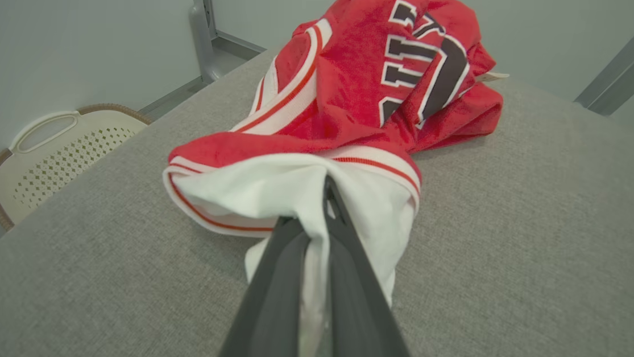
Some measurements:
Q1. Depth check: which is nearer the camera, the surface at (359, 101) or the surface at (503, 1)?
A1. surface at (359, 101)

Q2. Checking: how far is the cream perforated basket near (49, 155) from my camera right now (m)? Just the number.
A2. 0.451

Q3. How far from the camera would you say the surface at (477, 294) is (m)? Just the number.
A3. 0.151

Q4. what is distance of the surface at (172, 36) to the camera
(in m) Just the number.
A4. 0.569

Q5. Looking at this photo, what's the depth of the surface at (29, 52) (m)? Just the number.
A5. 0.373

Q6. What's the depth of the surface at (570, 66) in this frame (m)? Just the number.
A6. 0.524

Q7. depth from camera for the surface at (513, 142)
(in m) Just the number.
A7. 0.228

